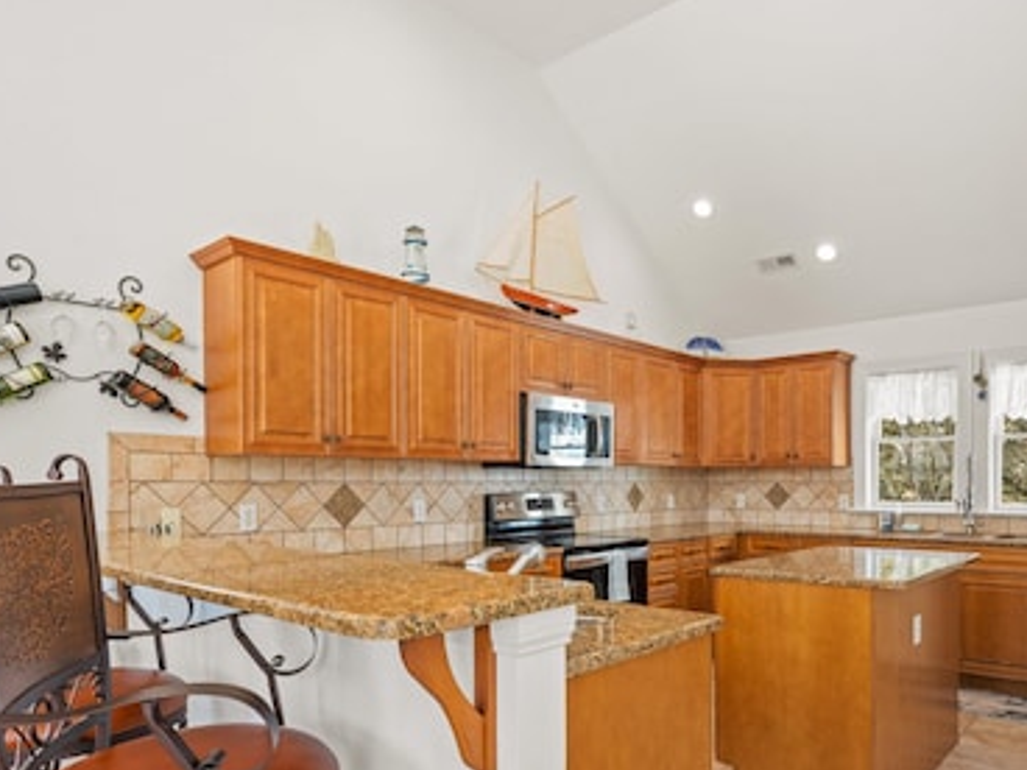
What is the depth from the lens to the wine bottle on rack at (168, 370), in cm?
306.6
